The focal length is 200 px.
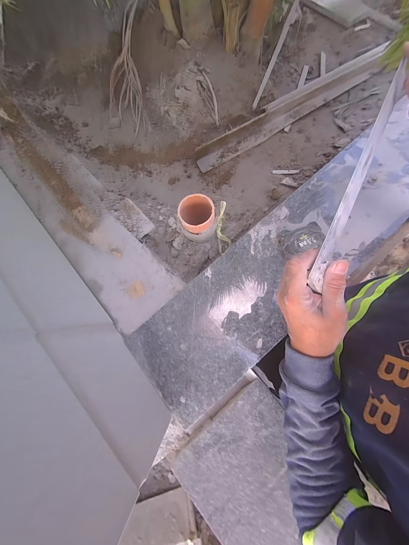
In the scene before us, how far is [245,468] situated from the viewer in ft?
1.165

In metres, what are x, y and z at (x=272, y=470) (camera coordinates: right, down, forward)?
(0.121, 0.355, 0.354)

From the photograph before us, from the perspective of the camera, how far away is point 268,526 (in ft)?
1.102

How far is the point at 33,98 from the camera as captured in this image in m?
0.725

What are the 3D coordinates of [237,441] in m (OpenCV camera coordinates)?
(0.061, 0.311, 0.366)

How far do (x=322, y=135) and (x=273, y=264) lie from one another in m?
0.517

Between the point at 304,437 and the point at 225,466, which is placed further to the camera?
the point at 225,466

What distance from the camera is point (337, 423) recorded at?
0.765 ft

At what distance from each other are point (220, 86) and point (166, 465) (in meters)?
1.006

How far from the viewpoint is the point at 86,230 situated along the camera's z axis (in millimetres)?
510

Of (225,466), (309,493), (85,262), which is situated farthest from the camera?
(85,262)

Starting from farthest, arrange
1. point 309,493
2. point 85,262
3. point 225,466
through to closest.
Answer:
point 85,262, point 225,466, point 309,493

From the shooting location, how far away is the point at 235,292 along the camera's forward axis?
42.5 cm

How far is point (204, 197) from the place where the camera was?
0.454m

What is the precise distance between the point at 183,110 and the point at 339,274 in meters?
0.674

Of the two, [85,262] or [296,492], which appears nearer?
[296,492]

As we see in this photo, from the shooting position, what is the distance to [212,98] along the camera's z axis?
1.932 feet

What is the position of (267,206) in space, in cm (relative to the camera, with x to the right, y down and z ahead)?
(17.6, -18.4, 55.8)

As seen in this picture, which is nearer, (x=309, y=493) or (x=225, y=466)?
(x=309, y=493)

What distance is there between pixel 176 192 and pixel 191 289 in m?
0.334

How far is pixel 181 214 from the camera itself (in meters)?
0.471

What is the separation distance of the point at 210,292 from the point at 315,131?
64.1 centimetres

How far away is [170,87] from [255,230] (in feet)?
1.754
